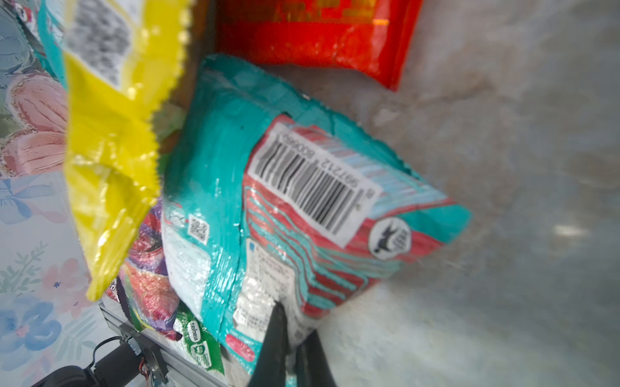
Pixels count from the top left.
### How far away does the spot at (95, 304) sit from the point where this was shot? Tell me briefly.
The depth is 61.6cm.

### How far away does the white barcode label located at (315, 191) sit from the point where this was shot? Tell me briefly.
The depth is 5.9cm.

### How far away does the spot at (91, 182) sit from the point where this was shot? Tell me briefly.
The depth is 6.9cm.

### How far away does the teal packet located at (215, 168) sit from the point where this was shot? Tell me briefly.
The depth is 7.3cm.

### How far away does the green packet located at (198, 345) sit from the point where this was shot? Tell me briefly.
The depth is 20.5cm.

